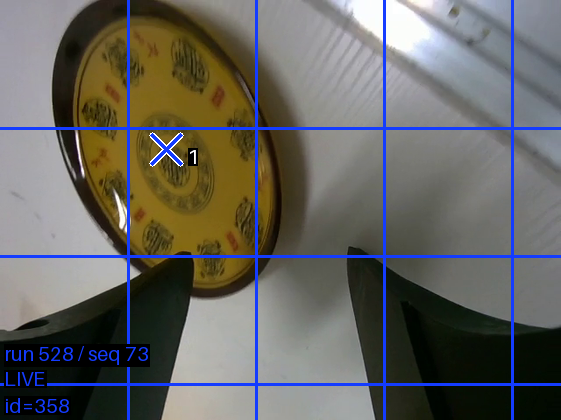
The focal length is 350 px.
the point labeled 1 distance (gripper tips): 8 centimetres
